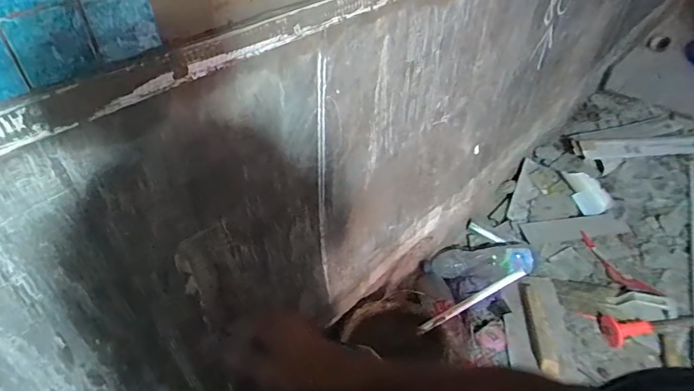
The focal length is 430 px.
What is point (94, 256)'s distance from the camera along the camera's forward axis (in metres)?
0.41

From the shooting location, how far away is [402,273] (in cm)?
117.6

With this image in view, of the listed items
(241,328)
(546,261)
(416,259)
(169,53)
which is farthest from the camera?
(546,261)

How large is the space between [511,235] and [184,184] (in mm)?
1202

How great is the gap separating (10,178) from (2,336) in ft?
0.52

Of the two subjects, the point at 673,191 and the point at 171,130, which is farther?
the point at 673,191

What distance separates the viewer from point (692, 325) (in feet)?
3.74

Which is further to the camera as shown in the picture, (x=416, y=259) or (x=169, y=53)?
(x=416, y=259)

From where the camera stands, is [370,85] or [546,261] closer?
[370,85]

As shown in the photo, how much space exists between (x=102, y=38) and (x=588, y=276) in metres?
1.36

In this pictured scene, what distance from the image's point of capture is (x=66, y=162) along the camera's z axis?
347mm

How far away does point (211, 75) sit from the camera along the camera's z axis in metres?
0.40

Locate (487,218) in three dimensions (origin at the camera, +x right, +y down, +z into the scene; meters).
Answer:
(0.470, 0.078, 1.438)

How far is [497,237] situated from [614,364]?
471 millimetres

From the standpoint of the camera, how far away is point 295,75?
1.598ft

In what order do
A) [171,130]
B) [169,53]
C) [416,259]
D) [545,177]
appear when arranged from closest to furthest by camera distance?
1. [169,53]
2. [171,130]
3. [416,259]
4. [545,177]

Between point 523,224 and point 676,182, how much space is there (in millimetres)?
723

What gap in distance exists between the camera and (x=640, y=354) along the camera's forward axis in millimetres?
1103

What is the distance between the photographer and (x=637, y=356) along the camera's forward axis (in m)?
1.10

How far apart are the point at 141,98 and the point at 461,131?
2.293ft

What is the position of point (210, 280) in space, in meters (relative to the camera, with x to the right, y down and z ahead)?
(-0.196, 0.122, 0.616)

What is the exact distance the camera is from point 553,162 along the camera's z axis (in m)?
1.61

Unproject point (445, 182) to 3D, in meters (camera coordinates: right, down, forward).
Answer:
(0.233, -0.030, 1.011)
